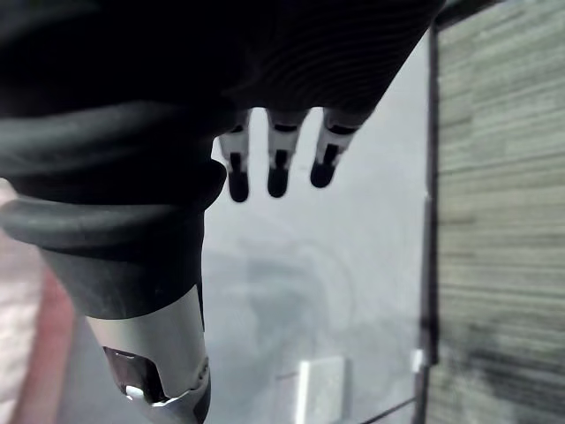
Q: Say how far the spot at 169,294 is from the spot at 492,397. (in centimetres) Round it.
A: around 65 centimetres
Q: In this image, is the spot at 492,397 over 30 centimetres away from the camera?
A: yes
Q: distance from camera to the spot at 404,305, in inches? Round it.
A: around 20 inches
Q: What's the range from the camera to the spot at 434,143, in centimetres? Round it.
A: around 62 centimetres
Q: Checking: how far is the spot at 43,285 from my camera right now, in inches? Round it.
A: around 7 inches
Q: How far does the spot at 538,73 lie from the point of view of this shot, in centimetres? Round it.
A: around 50 centimetres
